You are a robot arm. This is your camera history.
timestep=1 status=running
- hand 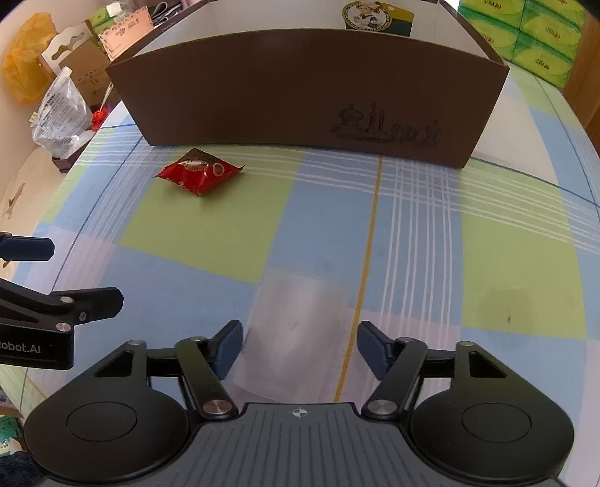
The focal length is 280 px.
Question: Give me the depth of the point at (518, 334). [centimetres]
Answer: About 15.6 cm

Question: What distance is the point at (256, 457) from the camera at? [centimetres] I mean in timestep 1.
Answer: About 4.2 cm

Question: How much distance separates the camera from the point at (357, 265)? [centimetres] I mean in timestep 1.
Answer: About 19.4 cm

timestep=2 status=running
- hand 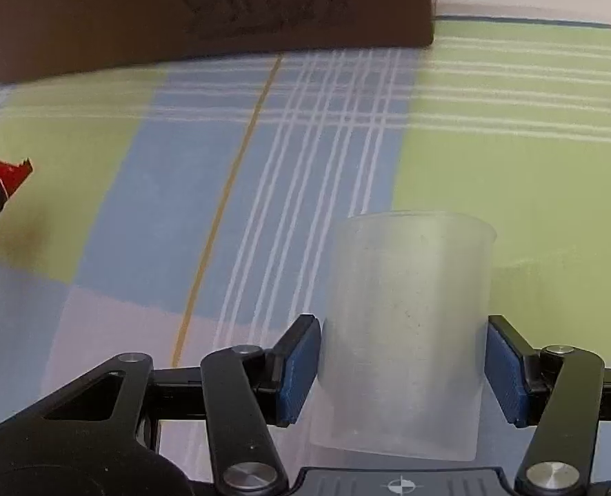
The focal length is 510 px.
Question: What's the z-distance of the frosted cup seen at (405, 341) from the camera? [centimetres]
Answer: About 12.2 cm

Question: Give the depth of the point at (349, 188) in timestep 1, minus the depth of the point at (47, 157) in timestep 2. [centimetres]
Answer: -5.6 cm

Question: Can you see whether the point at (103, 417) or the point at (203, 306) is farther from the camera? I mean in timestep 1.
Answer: The point at (203, 306)

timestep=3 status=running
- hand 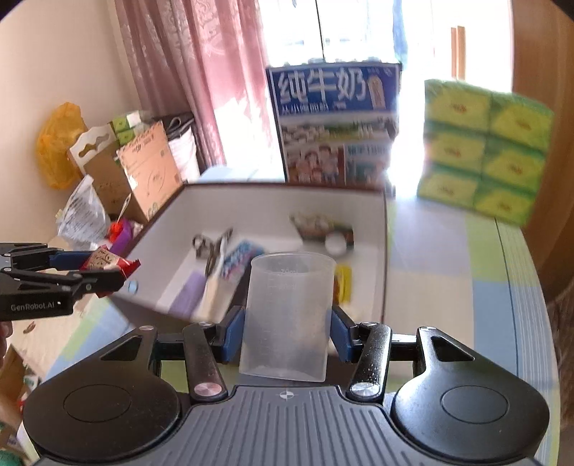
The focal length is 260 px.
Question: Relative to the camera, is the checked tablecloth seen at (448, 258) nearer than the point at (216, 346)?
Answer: No

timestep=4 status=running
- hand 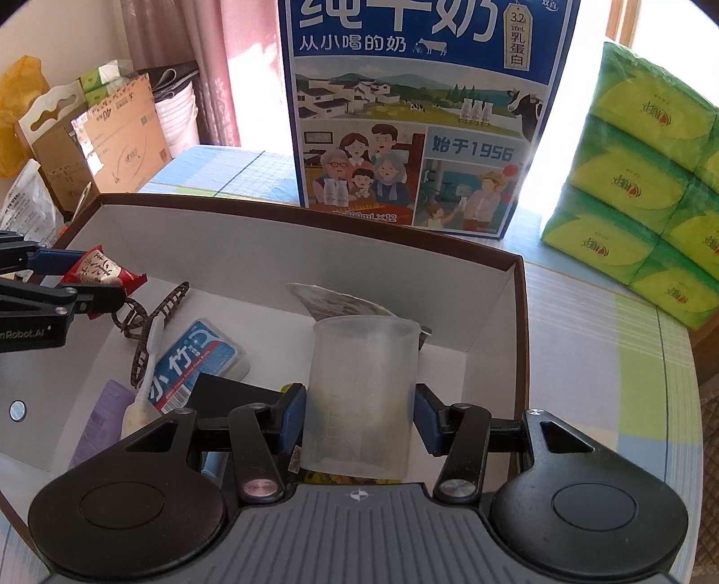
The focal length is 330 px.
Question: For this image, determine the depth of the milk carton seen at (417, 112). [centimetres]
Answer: About 23.7 cm

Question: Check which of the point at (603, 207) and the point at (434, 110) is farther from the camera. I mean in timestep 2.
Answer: The point at (434, 110)

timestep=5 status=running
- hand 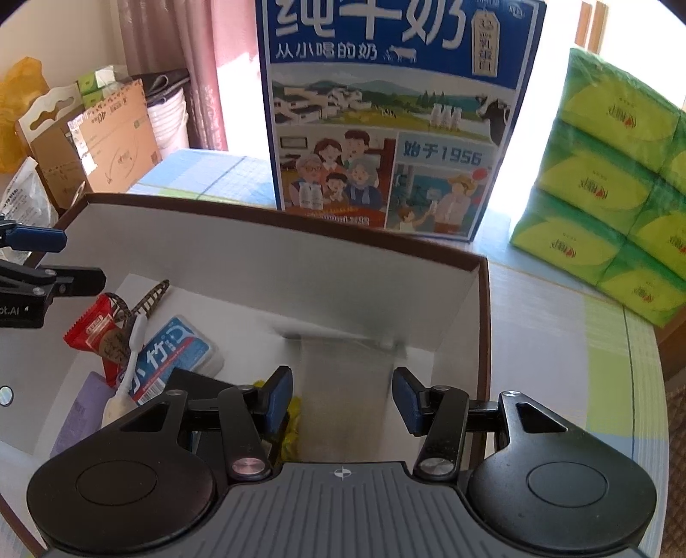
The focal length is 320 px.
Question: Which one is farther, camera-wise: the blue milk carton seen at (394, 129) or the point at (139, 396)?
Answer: The blue milk carton seen at (394, 129)

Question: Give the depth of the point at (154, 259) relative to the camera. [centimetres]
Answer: About 26.7 cm

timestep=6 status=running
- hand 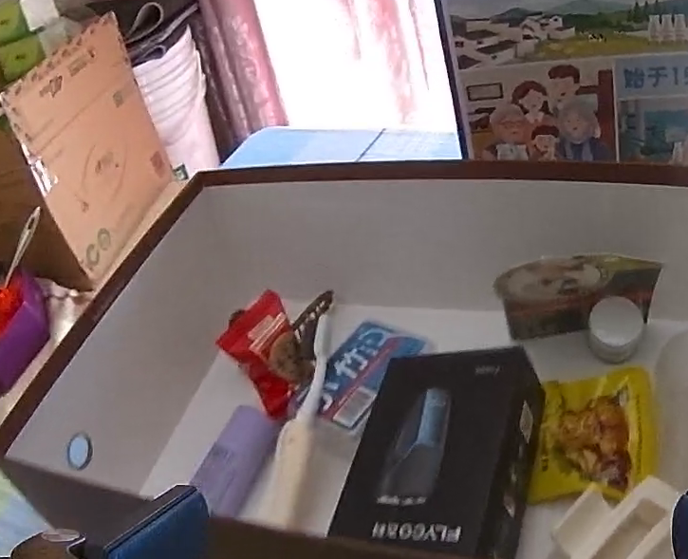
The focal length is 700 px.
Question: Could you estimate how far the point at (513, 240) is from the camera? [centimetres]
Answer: About 42.2 cm

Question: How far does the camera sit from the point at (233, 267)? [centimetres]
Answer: About 51.8 cm

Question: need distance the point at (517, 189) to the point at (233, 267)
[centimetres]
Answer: About 22.0 cm

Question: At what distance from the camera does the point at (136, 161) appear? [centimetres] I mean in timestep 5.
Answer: About 93.1 cm

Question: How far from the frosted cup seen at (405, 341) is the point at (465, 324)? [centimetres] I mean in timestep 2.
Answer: About 1.6 cm

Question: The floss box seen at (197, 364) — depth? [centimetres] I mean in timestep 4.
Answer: About 22.7 cm

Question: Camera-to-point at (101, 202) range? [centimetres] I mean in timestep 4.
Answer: About 22.4 cm

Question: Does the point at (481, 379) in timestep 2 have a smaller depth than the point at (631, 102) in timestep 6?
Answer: Yes

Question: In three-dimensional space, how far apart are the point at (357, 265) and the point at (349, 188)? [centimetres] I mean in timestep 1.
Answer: About 6.9 cm

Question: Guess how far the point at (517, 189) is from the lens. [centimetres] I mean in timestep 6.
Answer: About 39.8 cm

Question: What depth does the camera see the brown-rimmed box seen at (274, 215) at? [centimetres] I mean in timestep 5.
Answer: About 19.3 cm

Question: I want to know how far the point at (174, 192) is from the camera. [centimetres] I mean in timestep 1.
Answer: About 24.1 cm

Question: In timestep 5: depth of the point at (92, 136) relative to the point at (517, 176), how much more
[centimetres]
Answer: About 37.7 cm

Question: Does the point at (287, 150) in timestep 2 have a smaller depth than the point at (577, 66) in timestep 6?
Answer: Yes

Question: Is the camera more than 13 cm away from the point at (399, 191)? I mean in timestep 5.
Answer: Yes

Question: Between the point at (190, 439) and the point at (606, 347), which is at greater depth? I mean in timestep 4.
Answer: The point at (606, 347)

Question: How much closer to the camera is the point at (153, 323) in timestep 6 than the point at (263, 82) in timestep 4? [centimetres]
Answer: 65.5 cm

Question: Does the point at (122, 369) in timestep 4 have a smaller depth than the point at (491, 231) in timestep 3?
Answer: Yes

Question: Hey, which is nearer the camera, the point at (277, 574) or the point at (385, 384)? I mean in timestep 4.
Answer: The point at (277, 574)

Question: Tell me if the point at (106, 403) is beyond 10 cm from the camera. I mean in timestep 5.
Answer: Yes

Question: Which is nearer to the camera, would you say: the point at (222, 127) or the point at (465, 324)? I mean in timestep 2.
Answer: The point at (465, 324)

